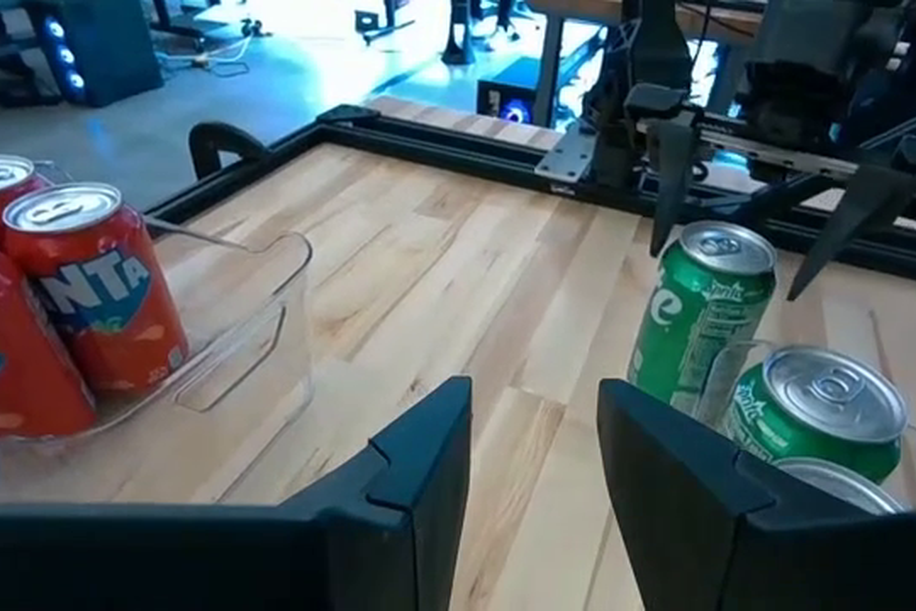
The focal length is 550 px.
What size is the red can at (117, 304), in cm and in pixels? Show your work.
Actual size: about 12.8 cm
Opposite edges: (46, 188), (163, 378)
Apparent size = sqrt((163 - 46)^2 + (378 - 188)^2) = 223 px
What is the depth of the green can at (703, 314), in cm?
28.5
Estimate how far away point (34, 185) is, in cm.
32.1
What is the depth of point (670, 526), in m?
0.074
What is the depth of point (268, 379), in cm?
37.9
